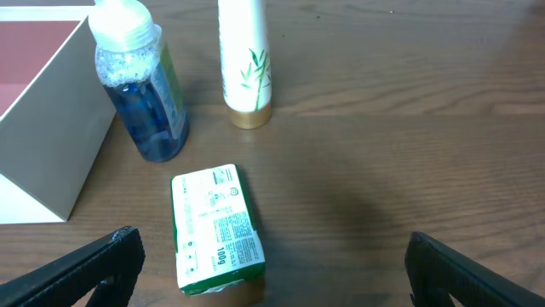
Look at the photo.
<question>Please give the three-axis offset from the jaws to the box at (57, 110). Round it.</question>
<answer>About 16 centimeters left, 1 centimeter up and 13 centimeters forward.</answer>
<question>Distance between end-effector fingertips and the bottle at (133, 62)? Round it.</question>
<answer>That's about 17 centimeters.</answer>
